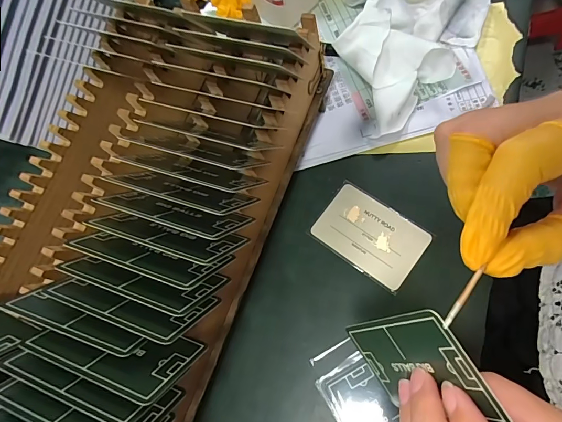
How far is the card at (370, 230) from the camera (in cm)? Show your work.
Edges: (326, 207), (414, 266)
Actual span ~ 8.6 cm
Span in the image = sqrt((414 - 326)**2 + (266 - 207)**2) = 106 px
Focal length ~ 360 px
Depth = focal length * actual span / span in the image = 360 * 8.6 / 106 = 29.2 cm
